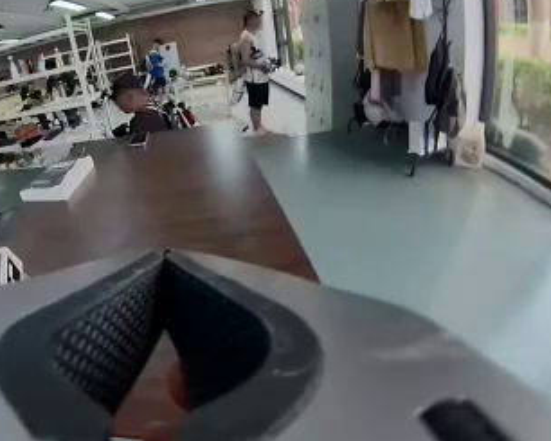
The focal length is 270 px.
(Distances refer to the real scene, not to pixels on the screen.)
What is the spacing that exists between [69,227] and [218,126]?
33.83 inches

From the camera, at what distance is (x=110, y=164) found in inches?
35.86

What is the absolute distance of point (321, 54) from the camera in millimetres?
3128

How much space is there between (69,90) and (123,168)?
9.356 ft

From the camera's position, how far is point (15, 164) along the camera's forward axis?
2.592 metres

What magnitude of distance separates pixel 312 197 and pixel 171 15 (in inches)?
193.28

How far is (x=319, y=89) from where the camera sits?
3.483 meters

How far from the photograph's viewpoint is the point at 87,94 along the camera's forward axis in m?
2.122

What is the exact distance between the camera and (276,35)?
533.2 cm

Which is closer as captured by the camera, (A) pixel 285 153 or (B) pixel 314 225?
(B) pixel 314 225

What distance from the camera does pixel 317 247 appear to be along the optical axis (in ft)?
6.054

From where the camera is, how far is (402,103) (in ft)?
8.739

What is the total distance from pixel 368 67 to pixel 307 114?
1.821m

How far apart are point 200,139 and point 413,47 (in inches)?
86.50

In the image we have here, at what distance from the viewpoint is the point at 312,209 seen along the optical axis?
6.983 ft

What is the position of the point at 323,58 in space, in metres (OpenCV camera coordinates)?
(0.714, -1.903, 3.115)

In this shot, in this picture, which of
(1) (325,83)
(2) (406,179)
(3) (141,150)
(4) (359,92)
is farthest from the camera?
(1) (325,83)

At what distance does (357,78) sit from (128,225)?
2.853 meters

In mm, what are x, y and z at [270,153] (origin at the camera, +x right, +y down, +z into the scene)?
(-27, -688, 2916)

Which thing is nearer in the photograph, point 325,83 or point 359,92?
point 359,92

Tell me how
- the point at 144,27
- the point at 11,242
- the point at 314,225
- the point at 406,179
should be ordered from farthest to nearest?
the point at 144,27 → the point at 406,179 → the point at 314,225 → the point at 11,242

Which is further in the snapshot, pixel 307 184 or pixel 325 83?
pixel 325 83

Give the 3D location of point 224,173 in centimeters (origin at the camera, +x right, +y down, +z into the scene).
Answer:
(-15.9, -14.6, 87.4)
